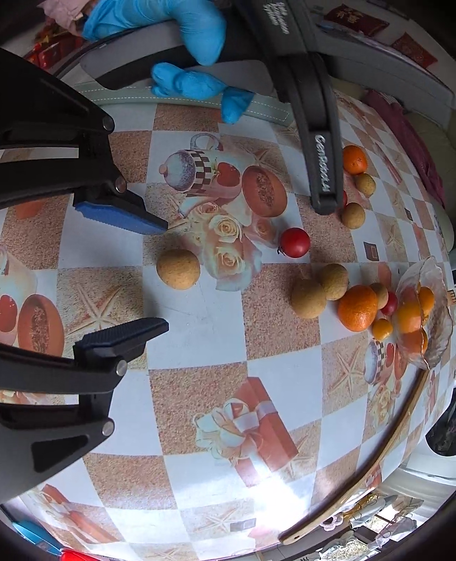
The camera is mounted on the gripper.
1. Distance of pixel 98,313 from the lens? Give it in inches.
4.7
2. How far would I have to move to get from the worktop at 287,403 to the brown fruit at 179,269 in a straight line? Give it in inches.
4.8
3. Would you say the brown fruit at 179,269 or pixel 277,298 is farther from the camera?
pixel 277,298
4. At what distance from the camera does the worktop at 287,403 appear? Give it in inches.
5.2
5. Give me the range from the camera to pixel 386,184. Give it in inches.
9.3
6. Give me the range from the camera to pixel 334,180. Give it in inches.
3.8
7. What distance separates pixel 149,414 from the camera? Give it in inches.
4.4
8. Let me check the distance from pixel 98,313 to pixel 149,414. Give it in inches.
2.9
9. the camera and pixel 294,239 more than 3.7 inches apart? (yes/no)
Yes
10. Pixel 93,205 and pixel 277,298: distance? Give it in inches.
5.0
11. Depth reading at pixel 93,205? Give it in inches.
2.6
